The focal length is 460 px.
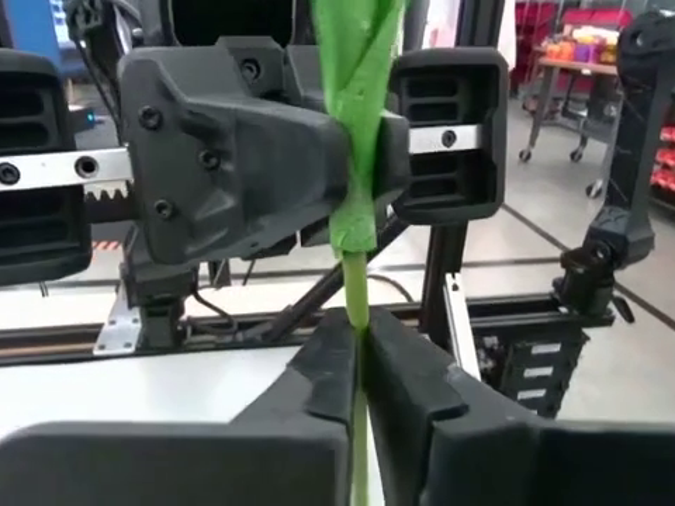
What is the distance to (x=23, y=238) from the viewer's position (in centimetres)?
12.6

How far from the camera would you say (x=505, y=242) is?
10.087ft

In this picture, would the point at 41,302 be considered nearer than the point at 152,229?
No

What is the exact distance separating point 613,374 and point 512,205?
2.032 metres

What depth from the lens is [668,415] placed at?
169.8 centimetres

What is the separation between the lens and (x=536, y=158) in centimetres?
505.6

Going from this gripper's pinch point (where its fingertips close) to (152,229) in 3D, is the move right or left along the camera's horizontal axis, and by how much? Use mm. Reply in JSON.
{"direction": "left", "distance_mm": 54}

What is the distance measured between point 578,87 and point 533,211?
235.3cm

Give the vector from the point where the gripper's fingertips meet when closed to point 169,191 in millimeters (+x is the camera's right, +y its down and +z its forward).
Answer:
(-49, -36, 7)

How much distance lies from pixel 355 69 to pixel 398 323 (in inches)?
1.97

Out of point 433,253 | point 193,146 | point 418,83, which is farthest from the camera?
point 433,253

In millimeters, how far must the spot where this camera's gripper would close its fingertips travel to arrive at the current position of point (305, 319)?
496

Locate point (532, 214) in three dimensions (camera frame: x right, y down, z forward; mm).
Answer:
(1485, -295, 3554)

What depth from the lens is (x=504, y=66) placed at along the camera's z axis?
15.9 cm

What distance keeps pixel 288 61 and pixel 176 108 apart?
0.129 ft

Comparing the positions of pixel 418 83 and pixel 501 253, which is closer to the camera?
pixel 418 83

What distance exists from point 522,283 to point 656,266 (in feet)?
3.062

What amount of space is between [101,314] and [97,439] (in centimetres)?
71.3

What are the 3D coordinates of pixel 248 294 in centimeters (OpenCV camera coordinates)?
(-14.2, 6.6, 71.7)

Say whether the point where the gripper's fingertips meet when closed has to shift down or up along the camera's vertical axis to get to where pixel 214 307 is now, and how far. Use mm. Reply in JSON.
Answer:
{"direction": "down", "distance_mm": 56}

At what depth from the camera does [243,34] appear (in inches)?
6.00

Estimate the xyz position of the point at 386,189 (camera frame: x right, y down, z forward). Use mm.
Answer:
(9, -13, 91)

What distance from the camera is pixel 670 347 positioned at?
6.820ft

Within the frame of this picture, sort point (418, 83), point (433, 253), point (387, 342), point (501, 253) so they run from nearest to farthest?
point (387, 342) → point (418, 83) → point (433, 253) → point (501, 253)

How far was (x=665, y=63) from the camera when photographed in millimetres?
541

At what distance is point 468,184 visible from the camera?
0.566ft

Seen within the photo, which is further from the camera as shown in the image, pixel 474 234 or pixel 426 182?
pixel 474 234
